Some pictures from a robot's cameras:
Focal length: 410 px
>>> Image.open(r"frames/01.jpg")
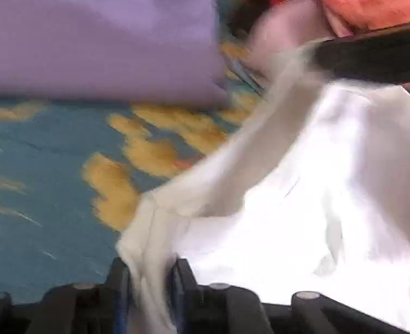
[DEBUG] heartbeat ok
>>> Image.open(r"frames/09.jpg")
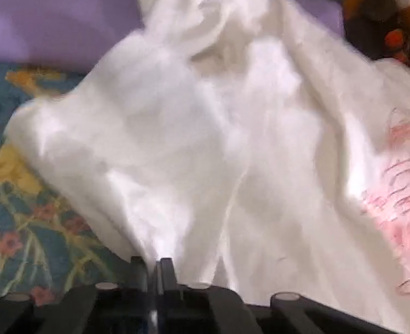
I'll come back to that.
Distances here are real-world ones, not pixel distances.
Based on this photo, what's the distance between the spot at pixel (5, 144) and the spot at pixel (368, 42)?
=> 44.6 centimetres
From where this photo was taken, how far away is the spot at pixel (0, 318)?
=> 7.4 centimetres
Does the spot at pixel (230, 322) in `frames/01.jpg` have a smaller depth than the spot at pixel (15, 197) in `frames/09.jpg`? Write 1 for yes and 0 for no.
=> 1
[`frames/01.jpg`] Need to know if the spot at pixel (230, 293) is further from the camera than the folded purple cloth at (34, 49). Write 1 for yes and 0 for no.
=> 0
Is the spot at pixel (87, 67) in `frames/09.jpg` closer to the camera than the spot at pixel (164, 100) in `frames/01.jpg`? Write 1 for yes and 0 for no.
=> 1
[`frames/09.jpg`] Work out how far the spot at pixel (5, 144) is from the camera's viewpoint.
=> 19.3 centimetres
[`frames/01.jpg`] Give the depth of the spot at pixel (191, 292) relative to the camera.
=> 10.3 centimetres
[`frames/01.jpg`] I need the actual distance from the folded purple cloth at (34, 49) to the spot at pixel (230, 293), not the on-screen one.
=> 31.5 centimetres
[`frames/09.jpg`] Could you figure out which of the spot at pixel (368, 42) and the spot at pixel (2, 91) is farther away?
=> the spot at pixel (368, 42)
